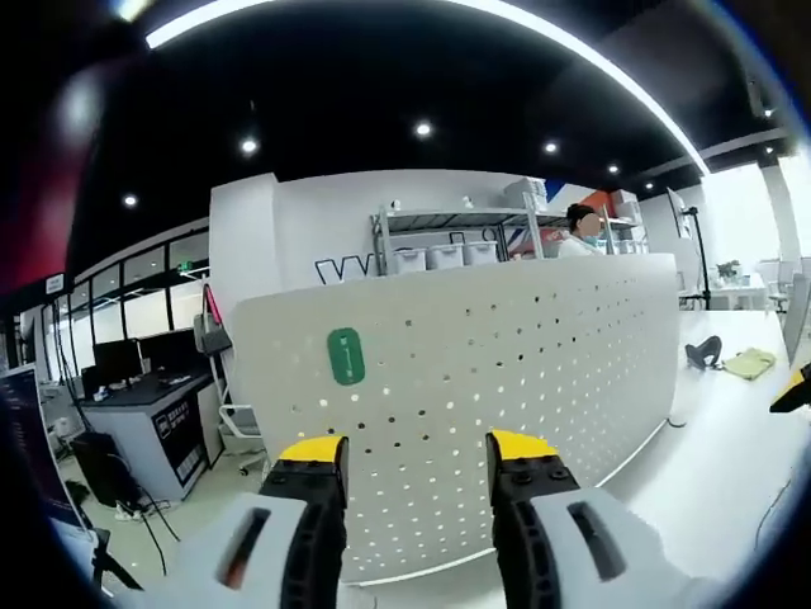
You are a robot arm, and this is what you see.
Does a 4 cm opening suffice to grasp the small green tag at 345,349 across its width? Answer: Yes
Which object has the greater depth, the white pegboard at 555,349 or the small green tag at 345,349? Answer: The white pegboard
